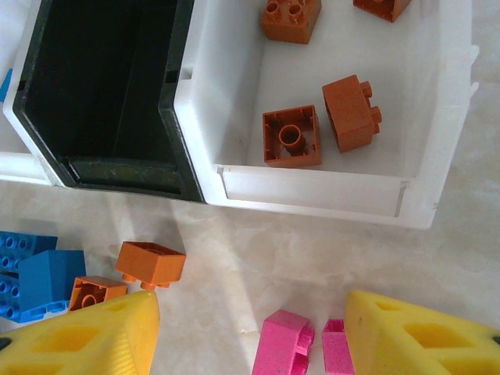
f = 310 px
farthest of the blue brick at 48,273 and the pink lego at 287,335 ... the blue brick
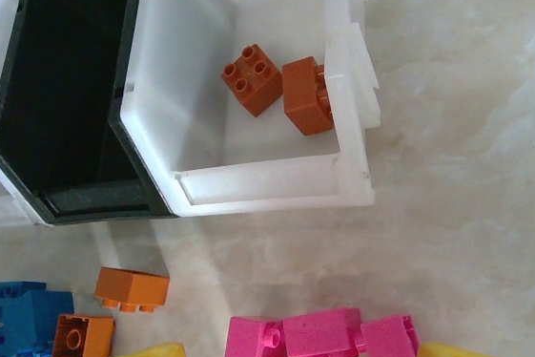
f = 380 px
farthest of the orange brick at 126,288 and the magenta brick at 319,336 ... the orange brick
